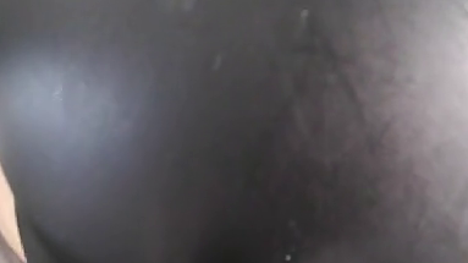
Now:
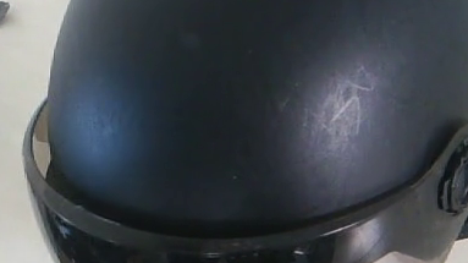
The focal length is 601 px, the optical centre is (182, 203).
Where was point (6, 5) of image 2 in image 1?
out of view
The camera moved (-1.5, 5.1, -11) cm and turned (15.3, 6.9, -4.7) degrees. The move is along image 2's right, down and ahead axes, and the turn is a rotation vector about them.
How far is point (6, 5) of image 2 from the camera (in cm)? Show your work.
In image 1: out of view, so can't triangulate
Depth ≈ 95.8 cm
